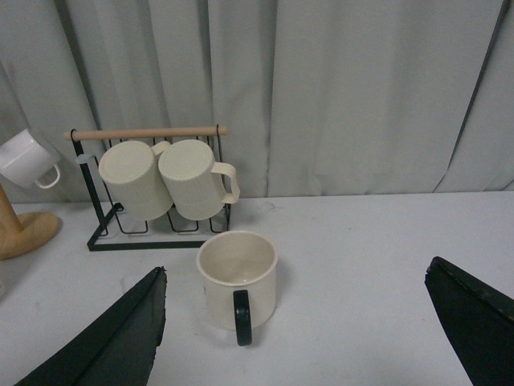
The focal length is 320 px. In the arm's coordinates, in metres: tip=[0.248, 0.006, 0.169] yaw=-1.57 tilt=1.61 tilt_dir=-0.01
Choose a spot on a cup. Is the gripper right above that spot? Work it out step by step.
Cup: pixel (236, 263)
Where the gripper would land: below the picture
Gap right in the picture ≈ -0.042 m
Gap up in the picture ≈ 0.265 m
Picture right, in the arm's axes = (cos(yaw), sin(yaw)) = (cos(-1.57), sin(-1.57)) = (0.001, -1.000)
Picture up, in the arm's axes = (-sin(yaw), cos(yaw)) = (1.000, 0.001)
Move = gap right × picture right + gap up × picture up = -0.042 × (0.001, -1.000) + 0.265 × (1.000, 0.001) = (0.265, 0.042) m
Target = tip + move = (0.248, 0.006) + (0.265, 0.042) = (0.513, 0.048) m
Distance to move = √(0.265² + 0.042²) = 0.268 m
Lined up (within 0.02 m)? 0.268 ≥ 0.02, so no
